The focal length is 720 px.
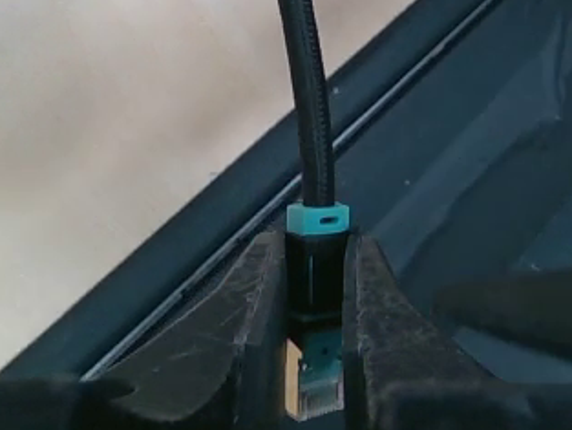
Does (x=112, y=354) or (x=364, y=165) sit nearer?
(x=112, y=354)

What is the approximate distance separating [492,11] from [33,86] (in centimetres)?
23.8

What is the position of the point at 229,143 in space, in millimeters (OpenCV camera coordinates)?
(-25, -32, 323)

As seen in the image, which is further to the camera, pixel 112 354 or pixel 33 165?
pixel 112 354

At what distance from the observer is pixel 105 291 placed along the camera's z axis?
31.0 centimetres

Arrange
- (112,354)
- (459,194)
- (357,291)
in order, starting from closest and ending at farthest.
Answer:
(357,291) < (112,354) < (459,194)

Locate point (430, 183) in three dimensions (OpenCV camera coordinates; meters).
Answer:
(0.077, -0.017, 0.374)

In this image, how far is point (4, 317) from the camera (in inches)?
11.57

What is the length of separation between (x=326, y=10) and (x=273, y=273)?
242 mm

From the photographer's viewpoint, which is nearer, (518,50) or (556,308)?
(556,308)

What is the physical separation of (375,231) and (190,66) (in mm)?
124

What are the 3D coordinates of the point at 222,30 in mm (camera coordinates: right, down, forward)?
(-28, -82, 314)

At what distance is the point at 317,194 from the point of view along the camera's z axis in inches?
5.48

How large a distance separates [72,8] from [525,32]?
242 millimetres

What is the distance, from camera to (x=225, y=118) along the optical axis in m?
0.321

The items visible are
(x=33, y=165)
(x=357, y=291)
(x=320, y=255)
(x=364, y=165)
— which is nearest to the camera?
(x=357, y=291)

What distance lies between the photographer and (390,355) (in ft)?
0.273

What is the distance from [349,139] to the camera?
1.152 ft

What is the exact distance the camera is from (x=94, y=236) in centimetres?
30.4

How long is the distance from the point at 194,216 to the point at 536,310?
7.35 inches

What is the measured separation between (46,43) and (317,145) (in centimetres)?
18.5

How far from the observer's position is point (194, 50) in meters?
0.310

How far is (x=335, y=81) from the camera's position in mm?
343
